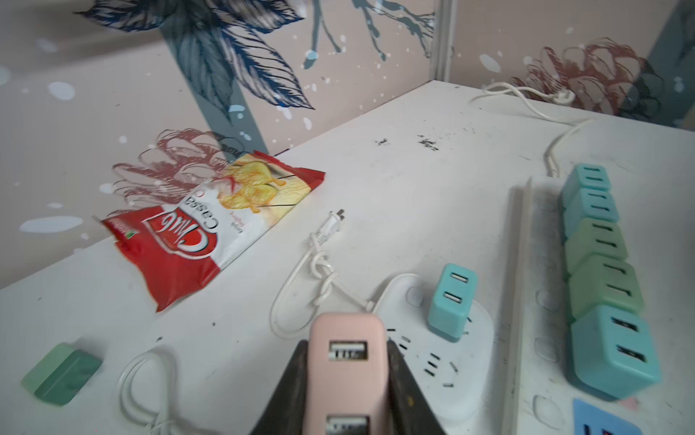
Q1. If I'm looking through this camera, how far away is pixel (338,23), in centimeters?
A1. 53.5 centimeters from the camera.

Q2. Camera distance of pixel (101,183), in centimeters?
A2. Depth: 40.9 centimeters.

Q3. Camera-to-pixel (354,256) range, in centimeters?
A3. Roughly 31.9 centimeters.

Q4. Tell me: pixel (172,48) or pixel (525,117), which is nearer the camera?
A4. Pixel (172,48), I think.

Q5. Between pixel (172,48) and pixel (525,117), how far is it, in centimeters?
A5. The distance is about 65.9 centimeters.

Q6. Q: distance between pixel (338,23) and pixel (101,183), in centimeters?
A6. It's about 53.7 centimeters.

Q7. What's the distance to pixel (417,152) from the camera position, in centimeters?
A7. The depth is 46.8 centimeters.

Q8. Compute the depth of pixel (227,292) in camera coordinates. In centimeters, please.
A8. It's about 30.7 centimeters away.

